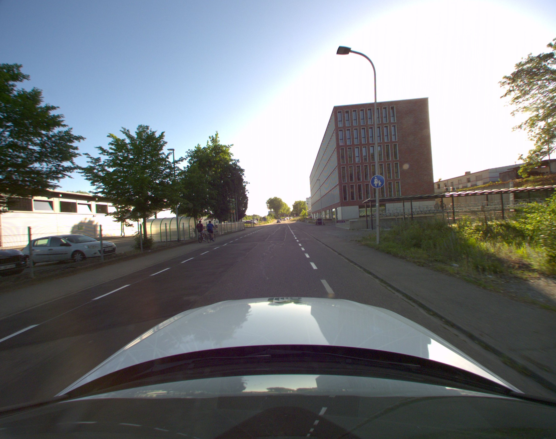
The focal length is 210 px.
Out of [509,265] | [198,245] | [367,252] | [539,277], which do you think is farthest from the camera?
[198,245]

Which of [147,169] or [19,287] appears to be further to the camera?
[147,169]

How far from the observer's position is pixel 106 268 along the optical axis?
838 centimetres

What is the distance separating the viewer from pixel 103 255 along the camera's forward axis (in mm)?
10718

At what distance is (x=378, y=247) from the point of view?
9227mm

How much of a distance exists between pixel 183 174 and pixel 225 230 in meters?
11.4

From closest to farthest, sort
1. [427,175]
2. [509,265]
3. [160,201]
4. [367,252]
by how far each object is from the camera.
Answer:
1. [509,265]
2. [367,252]
3. [160,201]
4. [427,175]

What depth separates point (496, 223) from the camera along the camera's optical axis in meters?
17.3

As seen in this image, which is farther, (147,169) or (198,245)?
(198,245)

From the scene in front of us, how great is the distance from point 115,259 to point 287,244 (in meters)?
8.48

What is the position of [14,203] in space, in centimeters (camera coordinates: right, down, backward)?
(-847, -45, -658)

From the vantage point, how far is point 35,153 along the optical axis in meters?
6.55

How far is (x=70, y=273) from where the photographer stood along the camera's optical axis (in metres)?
7.57

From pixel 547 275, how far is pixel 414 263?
2.76 meters

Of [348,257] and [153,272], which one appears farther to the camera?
[348,257]

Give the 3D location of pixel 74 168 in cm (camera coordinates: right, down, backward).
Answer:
(-707, -167, -710)

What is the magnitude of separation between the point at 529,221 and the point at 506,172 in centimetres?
4184

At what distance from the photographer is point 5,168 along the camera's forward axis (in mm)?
6307

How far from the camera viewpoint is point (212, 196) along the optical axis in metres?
21.4

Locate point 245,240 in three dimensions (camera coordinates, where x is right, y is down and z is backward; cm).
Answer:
(-284, 171, -1642)

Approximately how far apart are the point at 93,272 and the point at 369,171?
128 ft

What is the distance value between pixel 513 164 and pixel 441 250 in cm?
5828

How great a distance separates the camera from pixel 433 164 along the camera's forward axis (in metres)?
36.9
